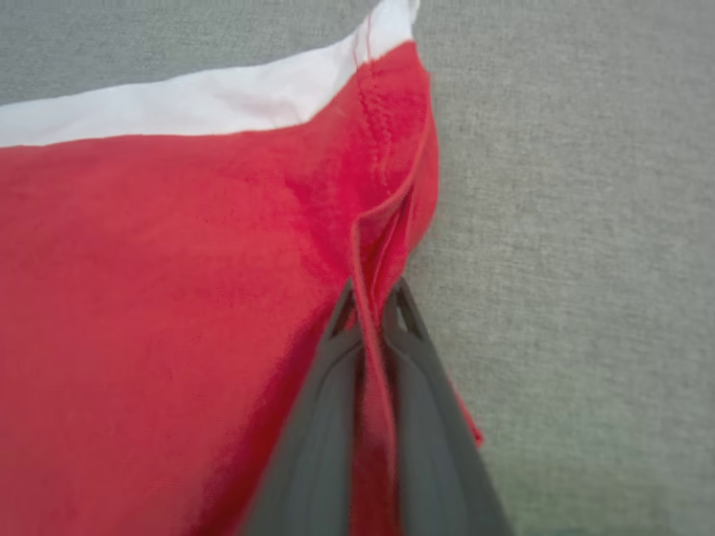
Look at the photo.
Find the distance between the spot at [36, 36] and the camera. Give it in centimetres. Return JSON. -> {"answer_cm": 16.9}
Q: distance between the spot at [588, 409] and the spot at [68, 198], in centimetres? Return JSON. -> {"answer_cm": 17.8}
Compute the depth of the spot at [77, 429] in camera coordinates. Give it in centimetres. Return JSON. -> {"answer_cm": 10.6}
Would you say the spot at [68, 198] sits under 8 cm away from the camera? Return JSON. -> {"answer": false}
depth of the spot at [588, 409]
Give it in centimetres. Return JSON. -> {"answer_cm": 9.8}
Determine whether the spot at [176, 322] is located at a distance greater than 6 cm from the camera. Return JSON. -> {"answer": true}
